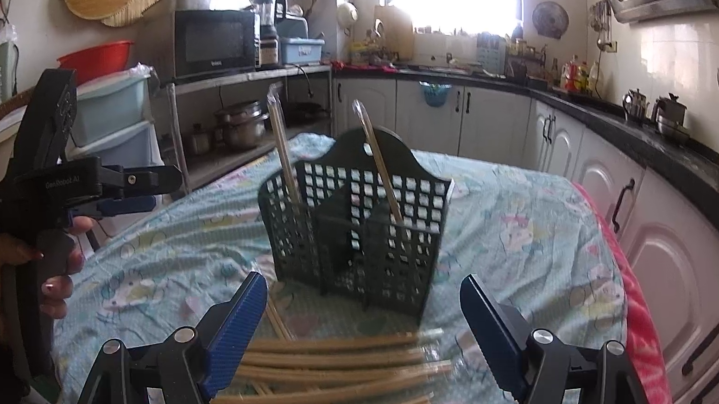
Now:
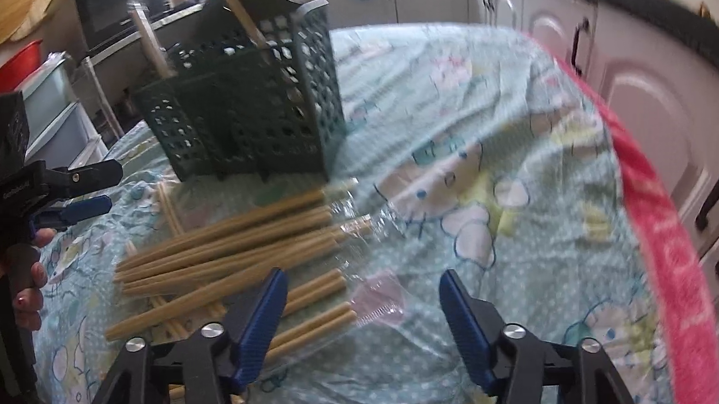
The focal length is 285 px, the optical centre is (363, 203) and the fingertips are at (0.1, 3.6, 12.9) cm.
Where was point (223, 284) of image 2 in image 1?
[334, 393]
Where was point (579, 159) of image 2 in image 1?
[598, 329]
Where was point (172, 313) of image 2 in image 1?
[281, 403]
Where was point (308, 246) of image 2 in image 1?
[407, 378]
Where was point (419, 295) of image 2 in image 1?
out of view
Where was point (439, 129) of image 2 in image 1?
[504, 296]
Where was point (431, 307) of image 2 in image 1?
out of view
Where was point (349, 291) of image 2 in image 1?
out of view
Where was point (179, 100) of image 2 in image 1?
[312, 228]
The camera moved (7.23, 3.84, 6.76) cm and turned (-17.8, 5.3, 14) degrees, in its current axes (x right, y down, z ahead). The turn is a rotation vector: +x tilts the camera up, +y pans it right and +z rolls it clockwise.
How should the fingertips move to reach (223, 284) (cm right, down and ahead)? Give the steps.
Match in image 1: (334, 393)
Lens distortion: too large to triangulate
Estimated depth ≈ 14.9 cm
Right of the camera ≈ -8.3 cm
Down from the camera ≈ 4.8 cm
From the fingertips = (right, down, depth) − fingertips = (-8.3, 4.8, 14.9) − (0.1, 3.6, 12.9) = (-8.4, 1.2, 2.0) cm
Between the fingers? no
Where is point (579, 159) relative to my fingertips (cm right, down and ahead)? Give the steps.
Match in image 1: (598, 329)
Lens distortion: too large to triangulate
Estimated depth ≈ 18.1 cm
Right of the camera ≈ 17.6 cm
Down from the camera ≈ -3.6 cm
From the fingertips = (right, down, depth) − fingertips = (17.6, -3.6, 18.1) − (0.1, 3.6, 12.9) = (17.5, -7.2, 5.2) cm
Between the fingers? no
